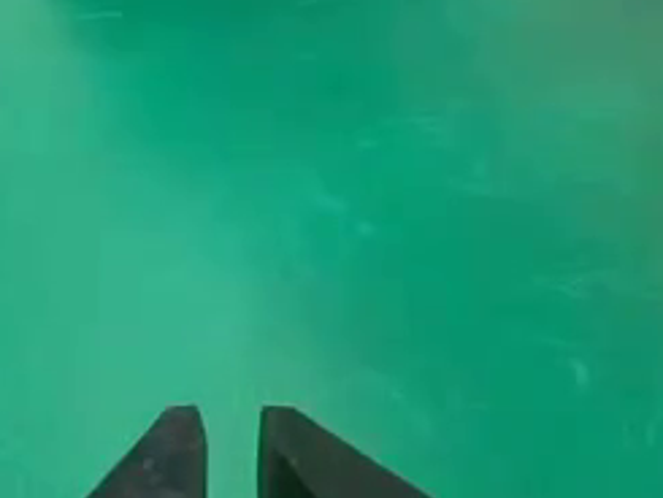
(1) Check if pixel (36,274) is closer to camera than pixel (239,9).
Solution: yes
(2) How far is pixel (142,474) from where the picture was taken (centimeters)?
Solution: about 8.2 cm
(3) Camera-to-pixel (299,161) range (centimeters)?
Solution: about 30.5 cm
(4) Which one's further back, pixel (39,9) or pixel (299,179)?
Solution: pixel (39,9)
